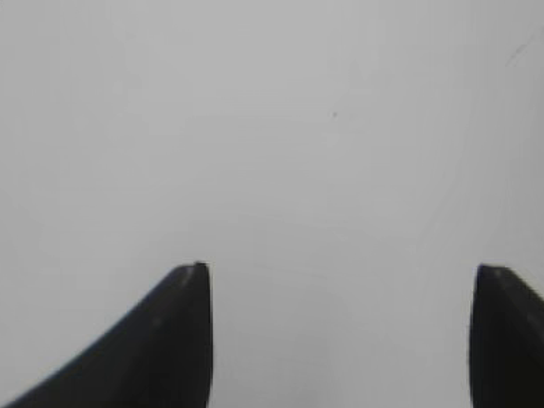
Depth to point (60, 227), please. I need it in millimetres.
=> 410
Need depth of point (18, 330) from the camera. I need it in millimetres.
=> 374
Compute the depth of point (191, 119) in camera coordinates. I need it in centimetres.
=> 45.9
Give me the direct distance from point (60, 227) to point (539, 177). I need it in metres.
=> 0.293
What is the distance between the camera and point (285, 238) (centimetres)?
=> 40.4
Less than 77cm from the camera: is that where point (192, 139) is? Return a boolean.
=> true
